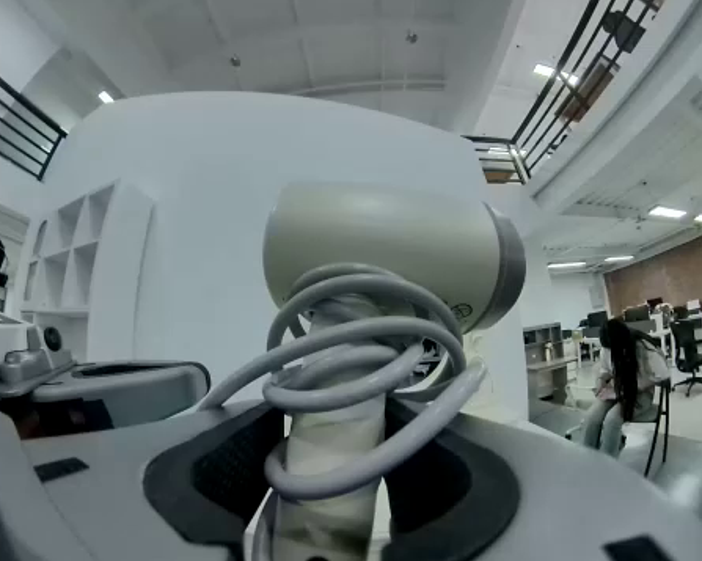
Estimate depth: the barrel at (393, 253). A rough figure will do. Answer in a sentence. The barrel at (393, 253) sits 106 millimetres from the camera.
Is the spot at pixel (274, 99) nearer the camera than the spot at pixel (468, 164), or is it the reverse? Answer in a sentence. For the spot at pixel (274, 99) versus the spot at pixel (468, 164), closer to the camera is the spot at pixel (468, 164).
How much further from the camera does the spot at pixel (159, 112) appear to be than the spot at pixel (360, 447)? A rough figure will do. Answer in a sentence. Along the optical axis, the spot at pixel (159, 112) is offset behind the spot at pixel (360, 447) by 1124 millimetres.
How far does the camera sit from the spot at pixel (498, 139)? A rough figure will do. Answer in a sentence. The camera's distance to the spot at pixel (498, 139) comes out to 3003 millimetres.
